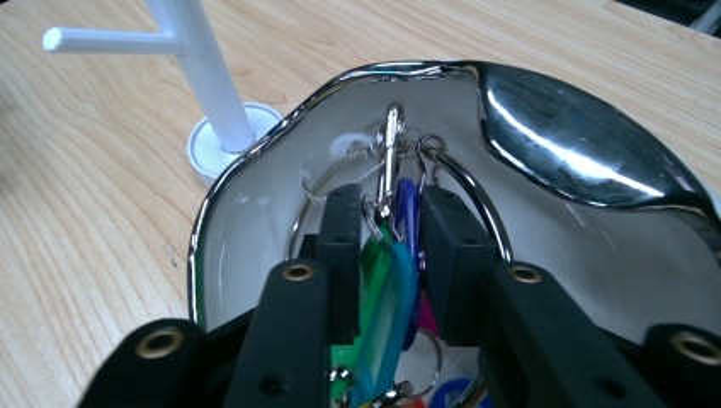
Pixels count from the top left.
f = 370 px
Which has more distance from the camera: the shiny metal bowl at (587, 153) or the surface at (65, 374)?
surface at (65, 374)
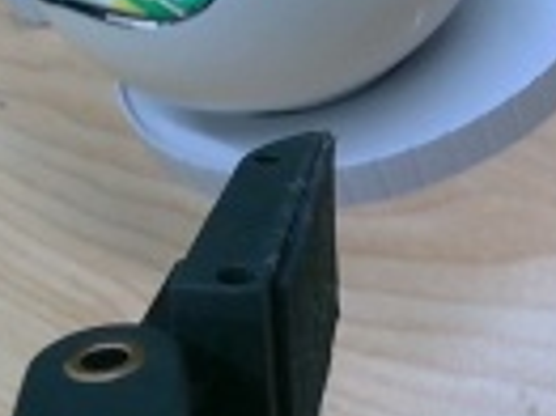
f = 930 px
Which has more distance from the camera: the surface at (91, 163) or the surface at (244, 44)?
surface at (91, 163)
